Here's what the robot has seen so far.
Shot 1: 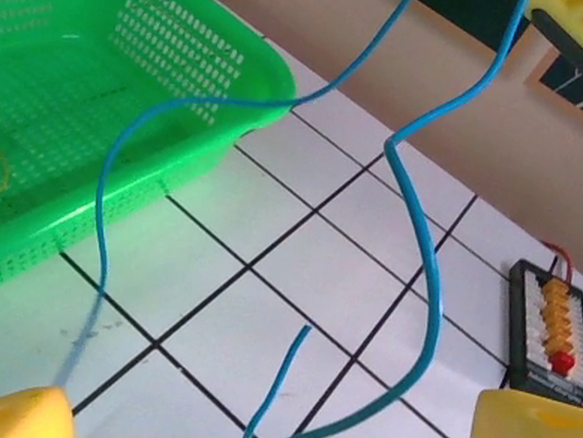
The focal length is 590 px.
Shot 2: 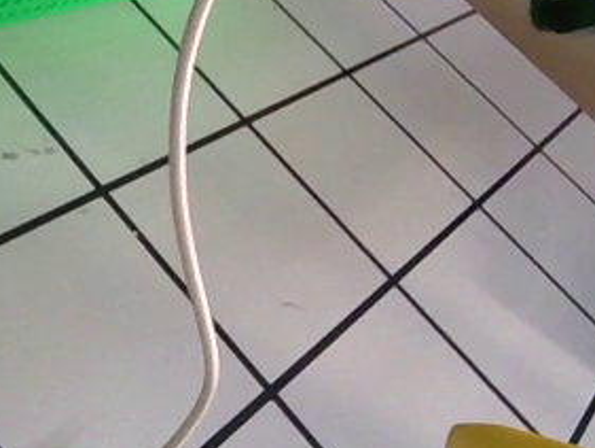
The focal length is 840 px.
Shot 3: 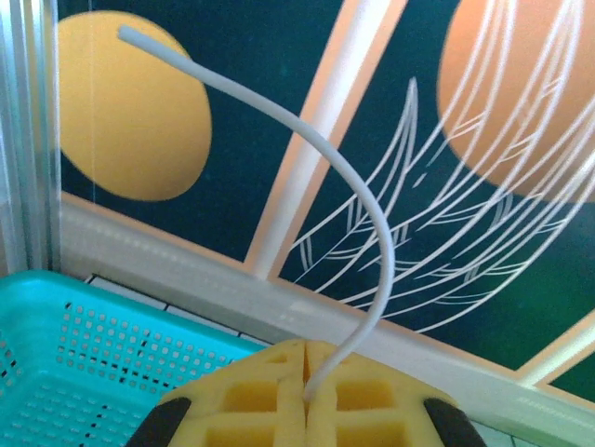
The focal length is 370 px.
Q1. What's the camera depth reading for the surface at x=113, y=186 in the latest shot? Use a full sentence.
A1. The camera is separated from the surface at x=113, y=186 in the latest shot by 388 mm.

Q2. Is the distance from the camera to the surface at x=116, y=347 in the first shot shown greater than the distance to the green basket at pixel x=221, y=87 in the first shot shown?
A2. No

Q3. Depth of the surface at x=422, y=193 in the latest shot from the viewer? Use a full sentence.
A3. Measured from the camera, the surface at x=422, y=193 in the latest shot is 334 mm away.

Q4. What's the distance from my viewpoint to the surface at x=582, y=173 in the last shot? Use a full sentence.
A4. From where the picture was taken, the surface at x=582, y=173 in the last shot is about 301 mm away.

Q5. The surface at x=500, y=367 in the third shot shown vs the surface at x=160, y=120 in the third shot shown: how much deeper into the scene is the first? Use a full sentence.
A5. The depth offset of the surface at x=500, y=367 in the third shot shown relative to the surface at x=160, y=120 in the third shot shown is 97 mm.

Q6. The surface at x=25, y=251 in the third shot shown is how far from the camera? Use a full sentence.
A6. The surface at x=25, y=251 in the third shot shown has a depth from the camera of 417 mm.

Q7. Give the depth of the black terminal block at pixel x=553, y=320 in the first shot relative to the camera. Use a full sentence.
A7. The black terminal block at pixel x=553, y=320 in the first shot sits 507 mm from the camera.

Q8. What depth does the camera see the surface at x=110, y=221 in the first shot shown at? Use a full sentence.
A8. The photo places the surface at x=110, y=221 in the first shot shown at a depth of 407 mm.

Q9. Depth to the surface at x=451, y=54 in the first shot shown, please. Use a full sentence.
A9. The range from the camera to the surface at x=451, y=54 in the first shot shown is 660 mm.

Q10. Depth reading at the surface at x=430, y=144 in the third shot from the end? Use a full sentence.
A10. The surface at x=430, y=144 in the third shot from the end appears at a camera distance of 714 mm.

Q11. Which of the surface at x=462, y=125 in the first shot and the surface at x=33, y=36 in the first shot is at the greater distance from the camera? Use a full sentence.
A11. Of the surface at x=462, y=125 in the first shot and the surface at x=33, y=36 in the first shot, the one with the larger depth is the surface at x=462, y=125 in the first shot.

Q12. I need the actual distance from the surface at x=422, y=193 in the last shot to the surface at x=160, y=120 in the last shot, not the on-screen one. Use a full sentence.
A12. The straight-line distance between the surface at x=422, y=193 in the last shot and the surface at x=160, y=120 in the last shot is 250 mm.

